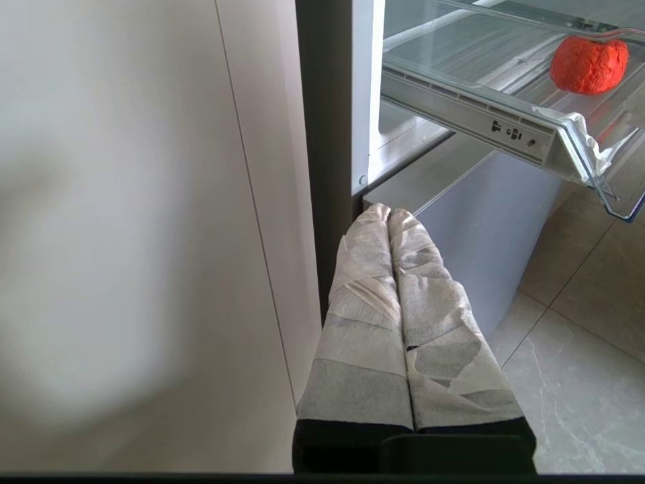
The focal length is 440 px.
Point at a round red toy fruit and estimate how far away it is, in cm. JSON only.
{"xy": [588, 62], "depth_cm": 45.1}
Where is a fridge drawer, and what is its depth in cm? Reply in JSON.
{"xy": [469, 51], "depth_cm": 55.2}
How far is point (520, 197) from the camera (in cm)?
71.0
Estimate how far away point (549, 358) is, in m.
1.19
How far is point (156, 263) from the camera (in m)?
0.32
